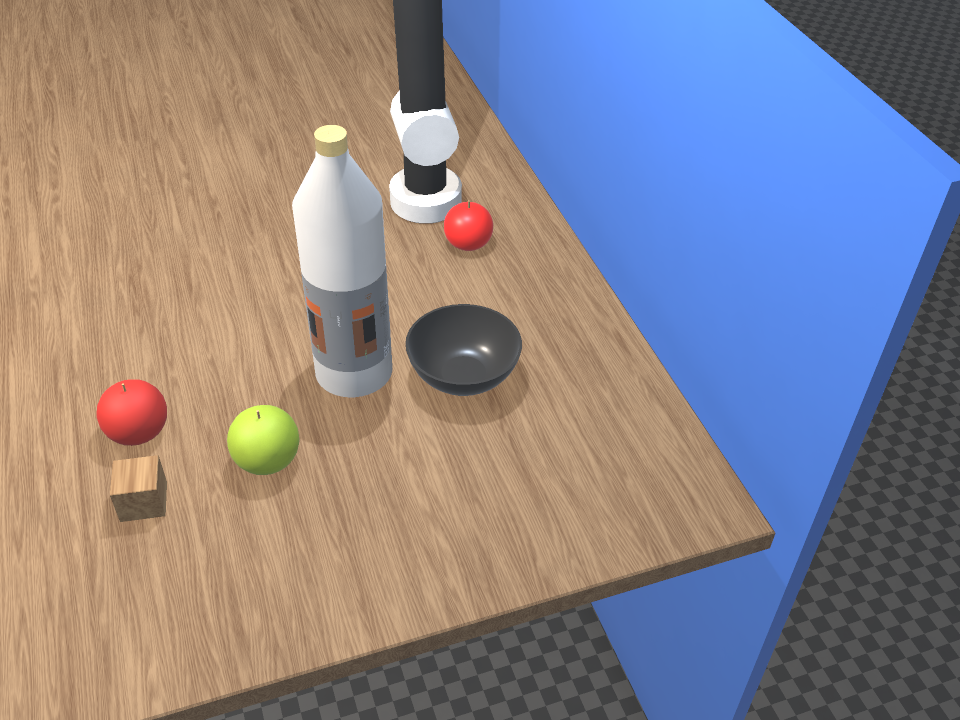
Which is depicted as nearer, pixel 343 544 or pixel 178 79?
pixel 343 544

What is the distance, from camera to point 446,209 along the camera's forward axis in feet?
4.448

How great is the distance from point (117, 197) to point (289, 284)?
0.314m

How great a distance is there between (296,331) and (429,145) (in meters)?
0.292

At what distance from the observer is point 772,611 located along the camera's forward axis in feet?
3.706

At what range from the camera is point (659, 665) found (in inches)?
59.45

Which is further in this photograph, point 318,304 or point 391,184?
point 391,184

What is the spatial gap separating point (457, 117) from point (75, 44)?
26.50 inches

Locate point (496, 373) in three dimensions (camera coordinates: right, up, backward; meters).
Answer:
(0.019, -0.015, -1.156)

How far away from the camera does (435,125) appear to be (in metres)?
1.268

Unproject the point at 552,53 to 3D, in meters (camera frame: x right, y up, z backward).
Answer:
(0.098, 0.414, -1.378)

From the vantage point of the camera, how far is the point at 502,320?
116.4 cm

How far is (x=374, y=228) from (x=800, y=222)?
0.399 m

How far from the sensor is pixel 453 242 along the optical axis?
51.24 inches

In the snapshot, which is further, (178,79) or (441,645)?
(178,79)

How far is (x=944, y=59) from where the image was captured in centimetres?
316.1

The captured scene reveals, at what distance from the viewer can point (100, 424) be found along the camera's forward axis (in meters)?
1.051
